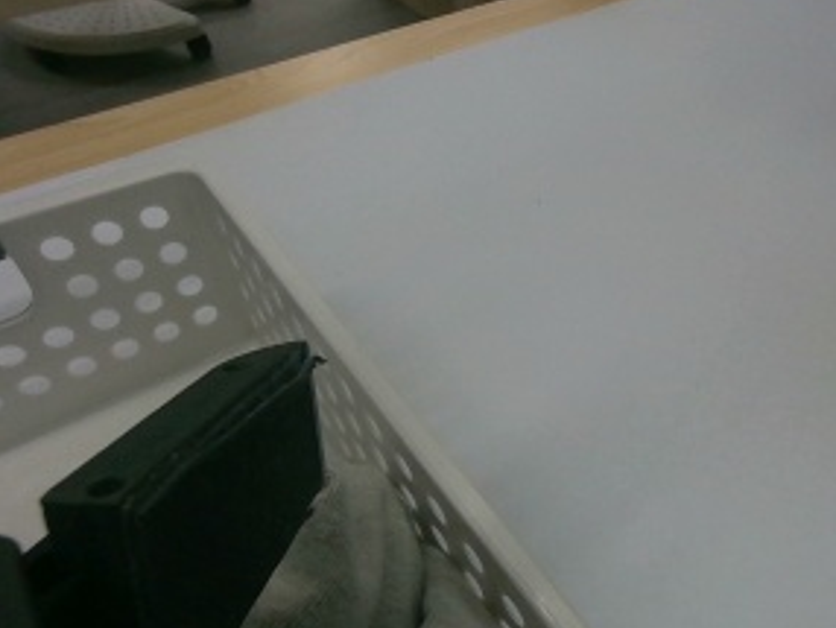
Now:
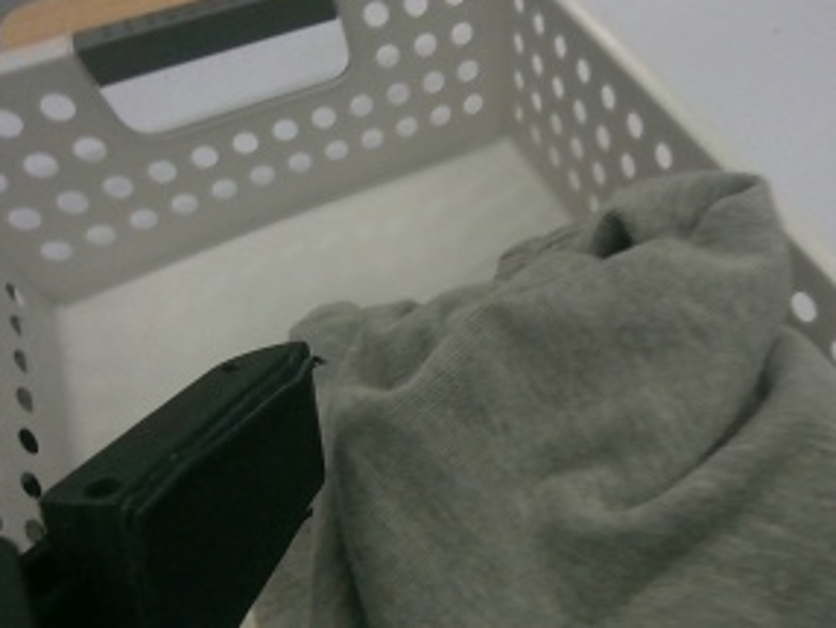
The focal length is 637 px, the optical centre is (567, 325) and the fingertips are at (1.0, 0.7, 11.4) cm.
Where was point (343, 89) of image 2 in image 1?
[28, 324]
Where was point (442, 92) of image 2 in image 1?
[163, 309]
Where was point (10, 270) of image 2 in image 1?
out of view
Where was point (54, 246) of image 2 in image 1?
out of view
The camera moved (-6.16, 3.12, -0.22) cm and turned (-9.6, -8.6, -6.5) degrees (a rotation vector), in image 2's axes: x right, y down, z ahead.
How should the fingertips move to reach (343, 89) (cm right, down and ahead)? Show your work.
In image 1: (28, 324)
Lens distortion: small
Without the rotation = (28, 324) rotated by (9.6, 8.6, 6.5) degrees = (174, 171)
Disparity in x = 174 − 343 = -169 px
Pixels from centre = 174 − 567 = -393 px
Depth = (focal length × move right − pixels from centre × move ahead) / disparity = (637 × (-6.16) − (-393) × (-0.22)) / (-169) = (-3923.92 − 86.46) / (-169) = -4010.38 / (-169) = 23.7 cm
Right of the camera = (x − centre x) × depth / focal length = (343 − 567) × 23.7 / 637 = -8.3 cm
Down from the camera = (y − centre y) × depth / focal length = (89 − 325) × 23.7 / 637 = -8.8 cm
From the fingertips = (right, down, depth) − fingertips = (-8.3, -8.8, 23.7) − (1.0, 0.7, 11.4) = (-9.3, -9.5, 12.3) cm
Between the fingers? no
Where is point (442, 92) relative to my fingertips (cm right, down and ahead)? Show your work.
In image 1: (163, 309)
Lens distortion: small
Without the rotation = (163, 309) rotated by (9.6, 8.6, 6.5) degrees = (289, 168)
Disparity in x = 289 − 442 = -153 px
Pixels from centre = 289 − 567 = -278 px
Depth = (focal length × move right − pixels from centre × move ahead) / disparity = (637 × (-6.16) − (-278) × (-0.22)) / (-153) = (-3923.92 − 61.16) / (-153) = -3985.08 / (-153) = 26.0 cm
Right of the camera = (x − centre x) × depth / focal length = (442 − 567) × 26.0 / 637 = -5.1 cm
Down from the camera = (y − centre y) × depth / focal length = (92 − 325) × 26.0 / 637 = -9.5 cm
From the fingertips = (right, down, depth) − fingertips = (-5.1, -9.5, 26.0) − (1.0, 0.7, 11.4) = (-6.1, -10.2, 14.6) cm
Between the fingers? no
